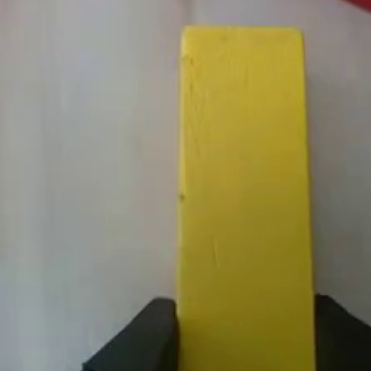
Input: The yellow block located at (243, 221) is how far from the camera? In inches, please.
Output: 3.6 inches
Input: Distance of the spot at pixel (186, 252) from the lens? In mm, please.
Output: 90 millimeters
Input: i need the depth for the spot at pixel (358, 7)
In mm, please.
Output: 115 millimeters
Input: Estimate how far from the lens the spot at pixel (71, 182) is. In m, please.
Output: 0.105 meters
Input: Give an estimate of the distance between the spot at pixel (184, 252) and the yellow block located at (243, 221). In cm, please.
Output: 1.1 centimeters
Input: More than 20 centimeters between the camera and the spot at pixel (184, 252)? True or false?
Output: false
